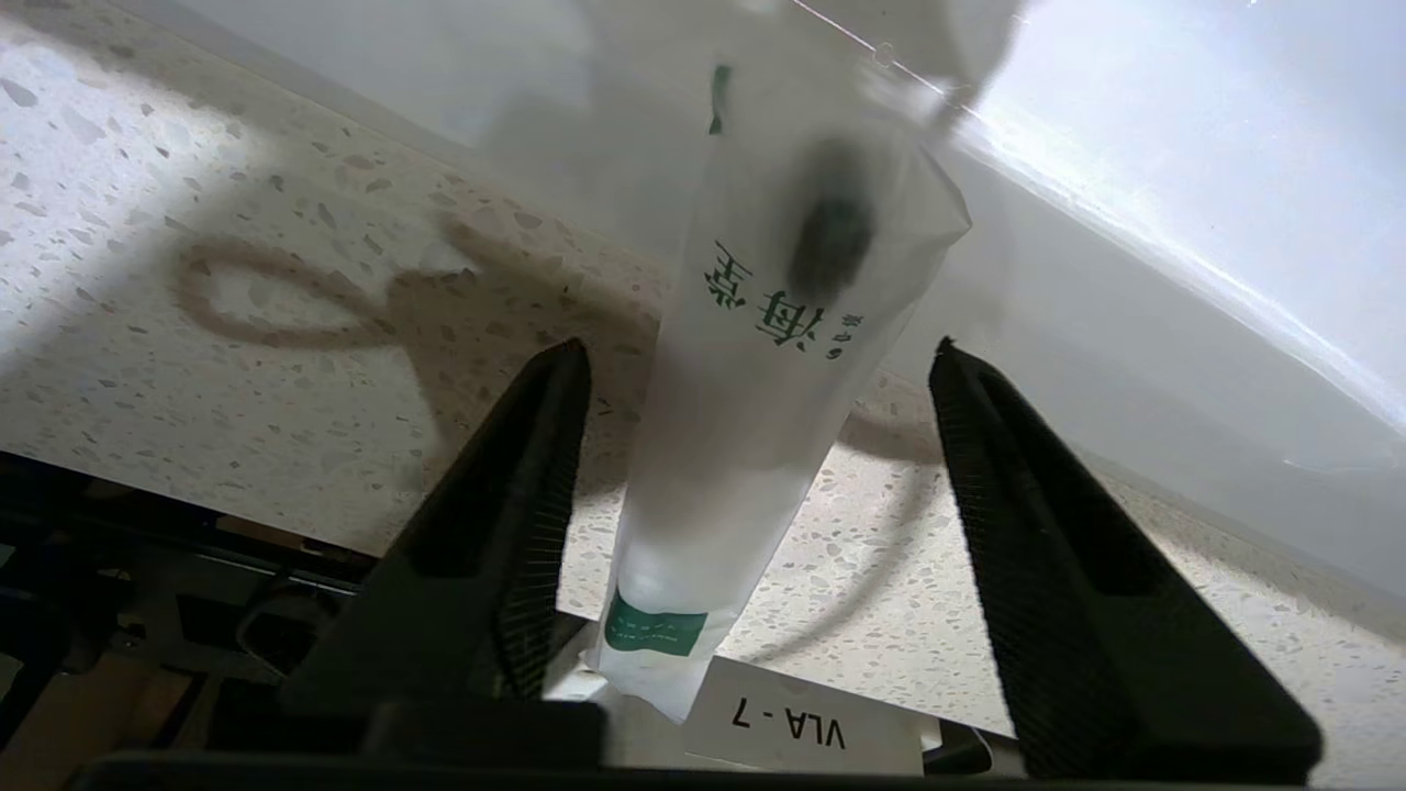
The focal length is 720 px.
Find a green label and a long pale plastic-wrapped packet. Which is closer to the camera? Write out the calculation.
Green label: pixel (661, 633), depth ≈ 19.1 cm
Long pale plastic-wrapped packet: pixel (827, 223), depth ≈ 9.3 cm
Comparison: 9.3 < 19.1
Answer: long pale plastic-wrapped packet
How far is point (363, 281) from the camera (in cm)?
12.4
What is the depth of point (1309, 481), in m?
0.253
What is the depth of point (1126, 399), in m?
0.212
